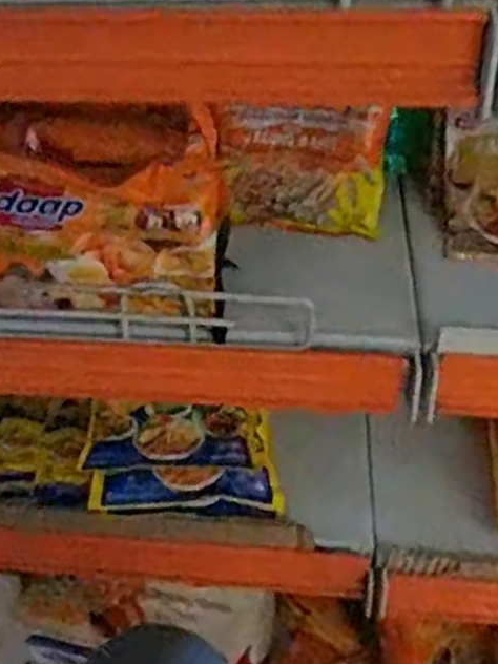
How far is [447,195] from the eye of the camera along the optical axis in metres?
0.510

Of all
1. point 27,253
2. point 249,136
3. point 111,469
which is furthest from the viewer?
point 111,469

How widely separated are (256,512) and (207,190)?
313 millimetres

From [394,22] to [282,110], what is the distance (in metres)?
0.171

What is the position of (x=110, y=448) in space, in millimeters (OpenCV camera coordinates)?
(-107, 89, 642)

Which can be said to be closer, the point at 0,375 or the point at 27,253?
the point at 27,253

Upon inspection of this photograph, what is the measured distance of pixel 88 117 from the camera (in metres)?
0.440

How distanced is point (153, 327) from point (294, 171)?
0.130 m

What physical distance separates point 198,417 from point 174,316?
206 millimetres

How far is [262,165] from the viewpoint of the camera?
49.1 centimetres

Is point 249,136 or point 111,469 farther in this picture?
point 111,469

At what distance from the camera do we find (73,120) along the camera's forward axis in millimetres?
437

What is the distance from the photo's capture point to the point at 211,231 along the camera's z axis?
16.16 inches

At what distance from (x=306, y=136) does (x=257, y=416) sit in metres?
0.254

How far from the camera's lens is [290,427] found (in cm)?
72.1

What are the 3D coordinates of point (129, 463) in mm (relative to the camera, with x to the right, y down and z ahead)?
(-90, 98, 627)

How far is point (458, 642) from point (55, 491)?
424mm

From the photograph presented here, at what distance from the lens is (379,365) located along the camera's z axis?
45.7 cm

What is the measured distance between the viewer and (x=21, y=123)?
42.3 cm

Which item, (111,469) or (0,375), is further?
(111,469)

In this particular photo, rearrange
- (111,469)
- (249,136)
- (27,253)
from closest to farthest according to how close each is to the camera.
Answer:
1. (27,253)
2. (249,136)
3. (111,469)

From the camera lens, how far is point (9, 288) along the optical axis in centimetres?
44.0

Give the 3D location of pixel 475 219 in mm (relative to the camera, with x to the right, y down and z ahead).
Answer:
(136, -69, 504)
